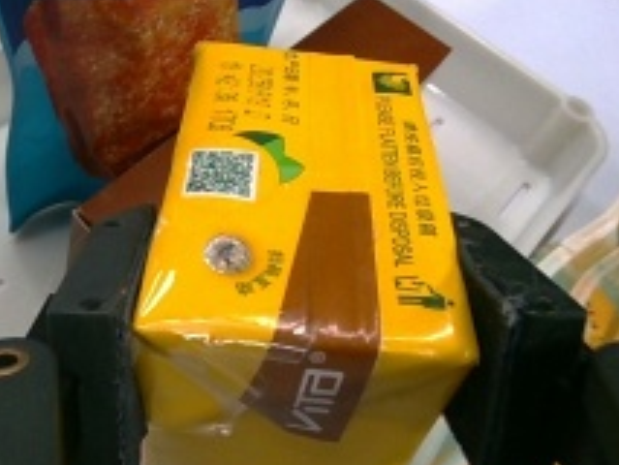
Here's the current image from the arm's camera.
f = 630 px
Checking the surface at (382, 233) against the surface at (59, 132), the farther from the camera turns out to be the surface at (59, 132).
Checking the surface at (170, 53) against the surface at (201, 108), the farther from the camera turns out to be the surface at (170, 53).
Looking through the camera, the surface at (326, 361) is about 8 cm away.
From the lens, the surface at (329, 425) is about 9 cm away.
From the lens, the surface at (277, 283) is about 8 cm away.
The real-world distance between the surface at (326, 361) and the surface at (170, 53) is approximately 14 cm.
